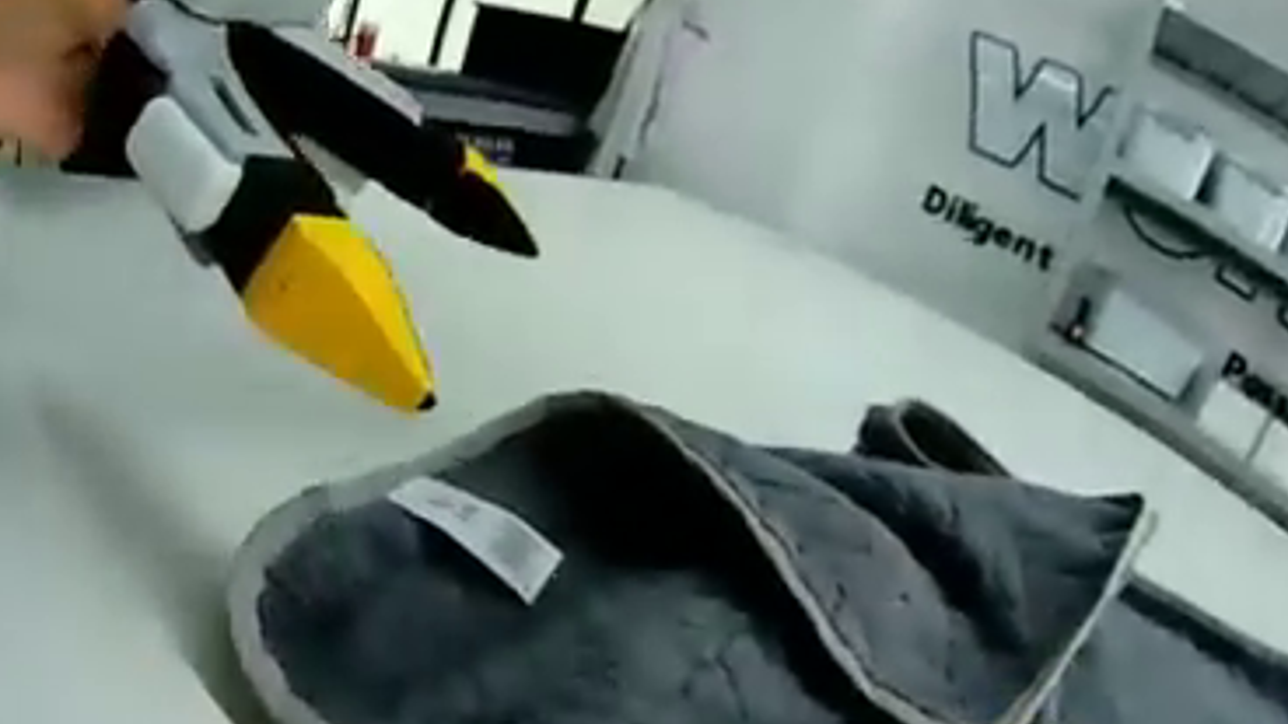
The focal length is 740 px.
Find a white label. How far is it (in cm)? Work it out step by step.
Position in the image: (505, 543)
Opposite edges: (415, 479), (546, 578)
Size in pixels = sqrt((546 - 415)**2 + (578 - 479)**2) = 164 px
Physical size ~ 5.0 cm
Depth = focal length * physical size / size in pixels = 740 * 5.0 / 164 = 22.6 cm
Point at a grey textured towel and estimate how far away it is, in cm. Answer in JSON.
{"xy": [740, 718], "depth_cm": 16.0}
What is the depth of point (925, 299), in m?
2.470
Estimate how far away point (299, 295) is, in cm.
13.9
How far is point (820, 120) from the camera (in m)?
2.437
